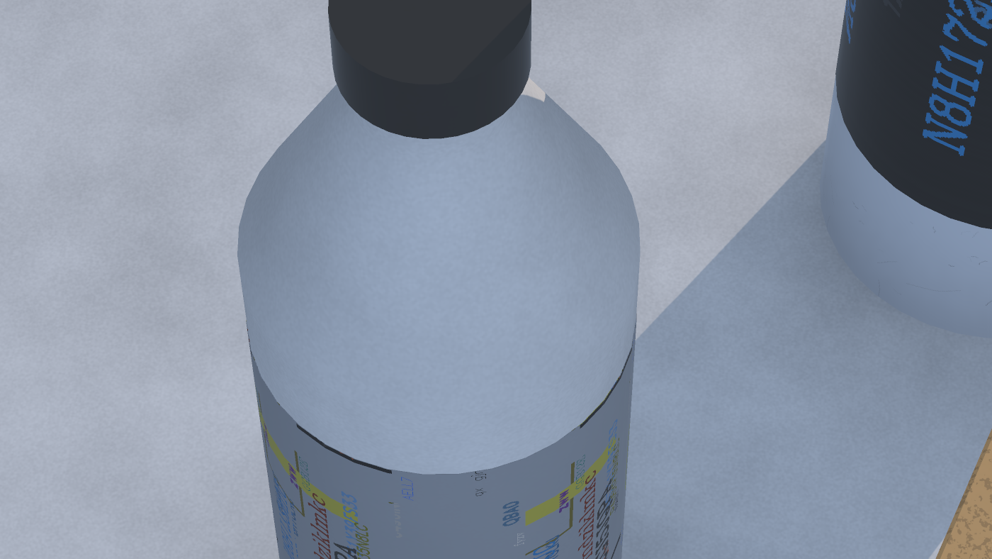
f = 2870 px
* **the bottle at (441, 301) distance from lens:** 0.44 m
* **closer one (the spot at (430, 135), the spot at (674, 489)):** the spot at (430, 135)
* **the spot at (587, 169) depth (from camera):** 0.46 m
